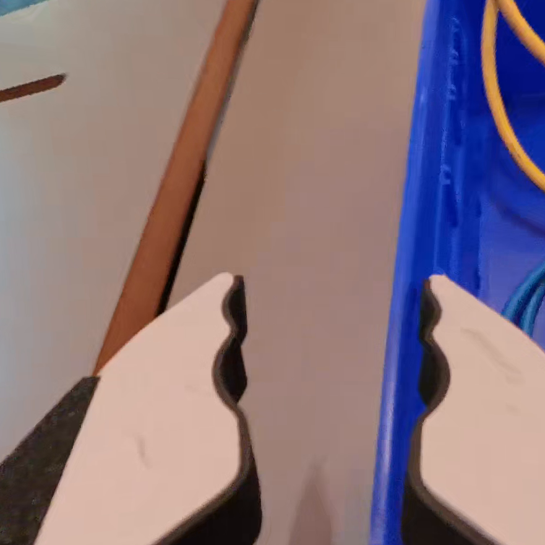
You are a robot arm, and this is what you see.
What's the camera depth reading for point (206, 311) in centimetres? Roughly is fine. Just the number.
=> 11
What's the camera depth reading for point (41, 357) in centimetres? Roughly is fine. Just the number.
=> 30
What's the camera depth reading for point (225, 67) in centimetres? Roughly is fine. Just the number.
=> 44
What's the camera depth reading for point (373, 296) in centimetres? Roughly is fine. Just the number.
=> 26
What's the camera depth reading for point (77, 25) in centimetres? Roughly is fine. Just the number.
=> 56
